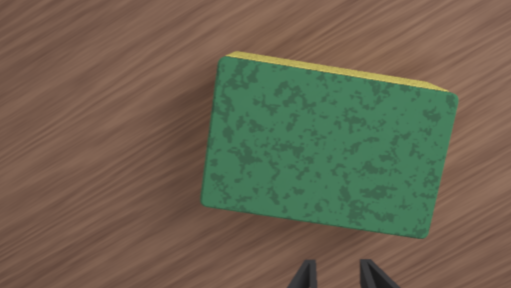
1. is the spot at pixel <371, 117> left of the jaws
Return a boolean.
False
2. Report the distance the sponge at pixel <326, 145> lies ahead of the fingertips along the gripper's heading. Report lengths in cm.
4.1cm more.
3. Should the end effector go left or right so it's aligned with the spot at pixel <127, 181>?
For the spot at pixel <127, 181>, it's left.
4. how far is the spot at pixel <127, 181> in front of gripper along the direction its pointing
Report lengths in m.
The spot at pixel <127, 181>: 0.076m.
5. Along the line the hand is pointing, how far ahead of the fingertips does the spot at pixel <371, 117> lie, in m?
Approx. 0.041m.
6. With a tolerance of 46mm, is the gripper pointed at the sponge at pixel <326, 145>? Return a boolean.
True
